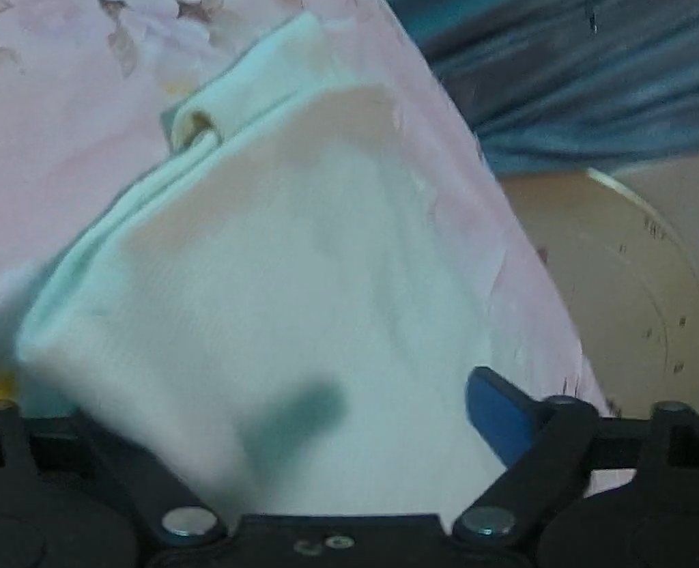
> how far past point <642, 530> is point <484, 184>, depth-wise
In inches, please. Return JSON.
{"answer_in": 16.6}
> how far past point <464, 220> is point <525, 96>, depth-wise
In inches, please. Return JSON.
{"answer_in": 42.0}
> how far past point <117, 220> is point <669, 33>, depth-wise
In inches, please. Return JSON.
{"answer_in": 42.0}
